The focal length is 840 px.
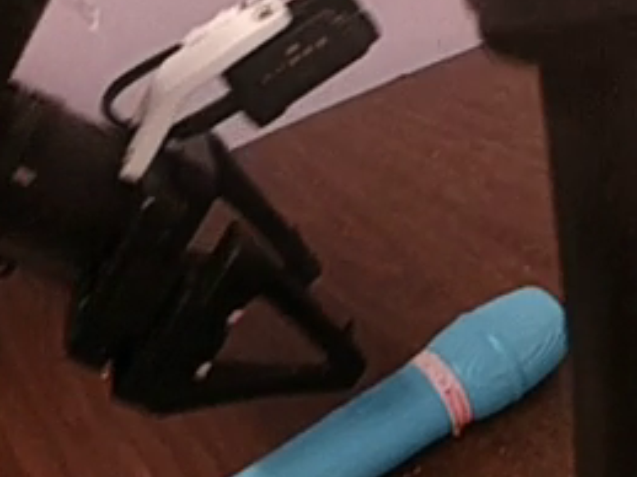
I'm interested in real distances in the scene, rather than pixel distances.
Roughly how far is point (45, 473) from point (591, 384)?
1.203 feet

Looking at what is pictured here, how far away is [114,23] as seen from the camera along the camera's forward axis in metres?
0.652

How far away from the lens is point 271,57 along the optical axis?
26.7 centimetres

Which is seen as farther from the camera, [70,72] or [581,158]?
[70,72]

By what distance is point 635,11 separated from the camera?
0.217ft

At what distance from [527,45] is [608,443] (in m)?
0.056

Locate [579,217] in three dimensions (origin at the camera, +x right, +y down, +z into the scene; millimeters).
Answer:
(27, -2, 85)

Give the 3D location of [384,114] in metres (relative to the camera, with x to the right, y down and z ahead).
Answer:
(0.052, -0.100, 0.668)

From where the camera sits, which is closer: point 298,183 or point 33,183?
point 33,183

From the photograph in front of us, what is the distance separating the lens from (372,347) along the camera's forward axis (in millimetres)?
423

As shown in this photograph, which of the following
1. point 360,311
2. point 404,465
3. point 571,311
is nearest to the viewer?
point 571,311

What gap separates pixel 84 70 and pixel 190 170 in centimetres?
41.8

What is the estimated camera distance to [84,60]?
0.651 meters

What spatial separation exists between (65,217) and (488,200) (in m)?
0.320

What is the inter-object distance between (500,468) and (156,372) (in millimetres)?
159

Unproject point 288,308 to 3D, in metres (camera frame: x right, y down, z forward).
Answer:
(-0.009, 0.022, 0.268)

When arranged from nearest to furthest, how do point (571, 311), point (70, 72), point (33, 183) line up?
point (571, 311) → point (33, 183) → point (70, 72)

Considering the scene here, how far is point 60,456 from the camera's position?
0.412m

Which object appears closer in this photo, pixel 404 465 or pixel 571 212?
pixel 571 212

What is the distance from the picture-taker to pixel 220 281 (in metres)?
0.250

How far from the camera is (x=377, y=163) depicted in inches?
23.57

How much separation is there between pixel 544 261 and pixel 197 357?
25.2 cm

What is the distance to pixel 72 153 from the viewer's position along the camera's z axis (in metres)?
0.263
